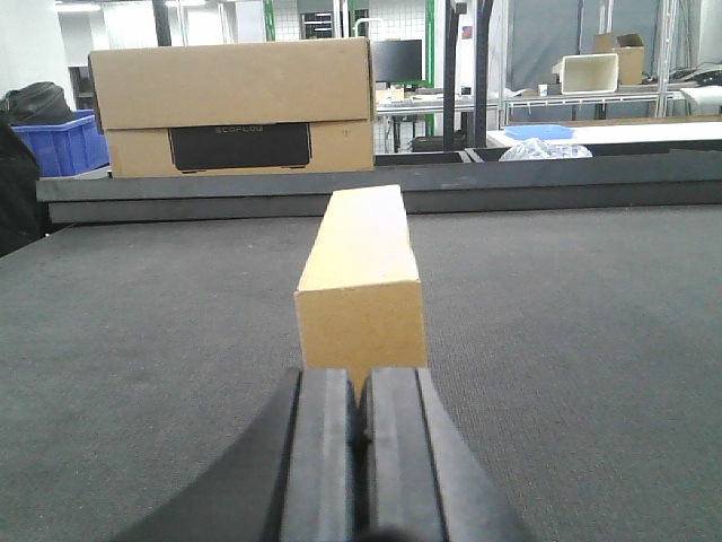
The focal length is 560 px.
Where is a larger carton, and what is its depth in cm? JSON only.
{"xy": [279, 106], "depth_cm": 98.5}
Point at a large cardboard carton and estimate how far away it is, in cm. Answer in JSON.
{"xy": [359, 305], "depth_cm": 17.9}
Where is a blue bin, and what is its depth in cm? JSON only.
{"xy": [71, 147], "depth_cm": 176.7}
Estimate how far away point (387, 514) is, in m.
0.073
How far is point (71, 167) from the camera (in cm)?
176.4
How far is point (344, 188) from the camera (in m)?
0.972
